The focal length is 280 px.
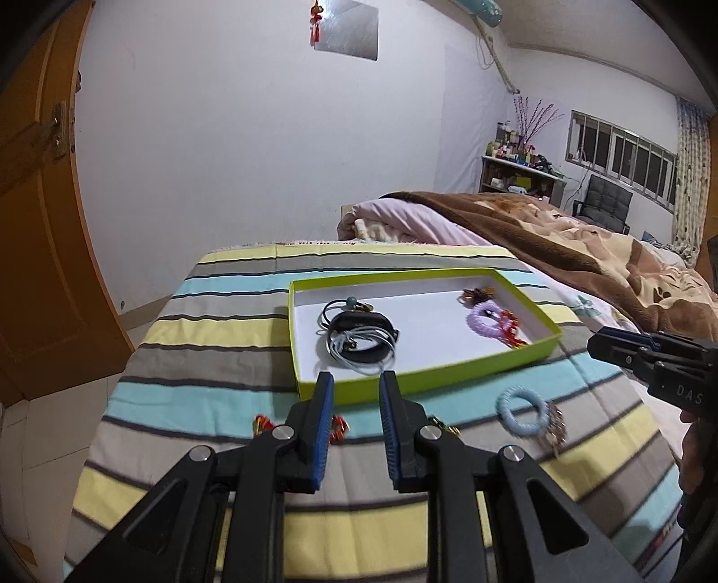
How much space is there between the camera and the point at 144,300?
1011 millimetres

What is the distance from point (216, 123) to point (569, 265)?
1.355 metres

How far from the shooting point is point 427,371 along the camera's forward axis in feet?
0.657

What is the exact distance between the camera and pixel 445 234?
615 millimetres

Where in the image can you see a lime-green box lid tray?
[314, 389]

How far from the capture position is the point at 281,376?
0.230 m

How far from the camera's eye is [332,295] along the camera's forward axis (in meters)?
0.320

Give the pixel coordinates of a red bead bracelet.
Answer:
(337, 428)

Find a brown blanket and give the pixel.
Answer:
(561, 232)

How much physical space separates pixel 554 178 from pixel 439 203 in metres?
1.757

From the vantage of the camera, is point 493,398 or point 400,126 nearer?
point 493,398

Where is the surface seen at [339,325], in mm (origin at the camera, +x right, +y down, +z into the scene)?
(-15, 17, 266)

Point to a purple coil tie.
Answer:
(487, 320)

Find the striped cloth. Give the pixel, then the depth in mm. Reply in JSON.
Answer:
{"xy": [202, 322], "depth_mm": 280}

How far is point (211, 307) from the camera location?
12.01 inches

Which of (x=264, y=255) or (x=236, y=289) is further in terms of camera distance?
(x=264, y=255)

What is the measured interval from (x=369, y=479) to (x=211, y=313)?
0.821 feet

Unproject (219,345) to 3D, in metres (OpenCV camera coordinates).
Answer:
(-0.136, 0.038, 0.253)

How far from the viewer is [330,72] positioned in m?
0.968

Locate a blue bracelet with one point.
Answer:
(525, 415)

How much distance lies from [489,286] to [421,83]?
1.670 meters

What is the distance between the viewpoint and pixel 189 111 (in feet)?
2.429

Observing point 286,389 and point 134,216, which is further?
point 134,216
